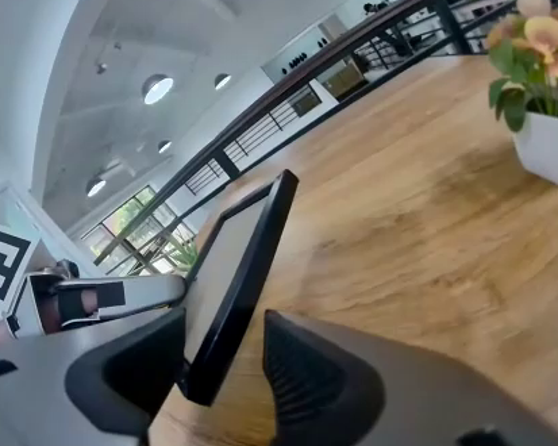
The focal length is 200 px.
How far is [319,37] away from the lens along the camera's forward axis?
4731 millimetres

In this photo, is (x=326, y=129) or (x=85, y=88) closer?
(x=326, y=129)

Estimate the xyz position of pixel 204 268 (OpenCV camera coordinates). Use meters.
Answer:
(-0.064, 0.041, 0.170)

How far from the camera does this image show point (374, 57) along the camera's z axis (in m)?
3.79

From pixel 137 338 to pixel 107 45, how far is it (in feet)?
12.08

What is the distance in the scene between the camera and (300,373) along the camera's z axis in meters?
0.08

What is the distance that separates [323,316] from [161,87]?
3078 millimetres

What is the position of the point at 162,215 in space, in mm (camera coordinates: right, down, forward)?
(-3821, -227, 6018)

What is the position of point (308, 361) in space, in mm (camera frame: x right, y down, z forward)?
(14, 52, 72)

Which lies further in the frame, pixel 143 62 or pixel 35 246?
pixel 143 62

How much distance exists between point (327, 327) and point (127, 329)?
0.261ft

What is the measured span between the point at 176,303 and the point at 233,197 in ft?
1.95

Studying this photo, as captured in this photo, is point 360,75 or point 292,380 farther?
point 360,75

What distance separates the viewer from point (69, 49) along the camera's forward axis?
0.56 m

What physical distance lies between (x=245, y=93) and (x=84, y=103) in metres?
4.23

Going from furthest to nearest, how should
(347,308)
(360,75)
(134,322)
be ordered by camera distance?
(360,75), (347,308), (134,322)

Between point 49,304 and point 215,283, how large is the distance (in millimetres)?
129

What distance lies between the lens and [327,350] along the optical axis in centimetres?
6.7

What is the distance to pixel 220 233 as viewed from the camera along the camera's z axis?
204 mm

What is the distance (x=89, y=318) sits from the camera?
98 mm

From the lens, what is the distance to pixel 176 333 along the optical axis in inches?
3.02

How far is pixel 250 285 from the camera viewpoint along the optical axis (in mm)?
105

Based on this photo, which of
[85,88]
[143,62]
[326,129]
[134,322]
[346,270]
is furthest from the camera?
[143,62]
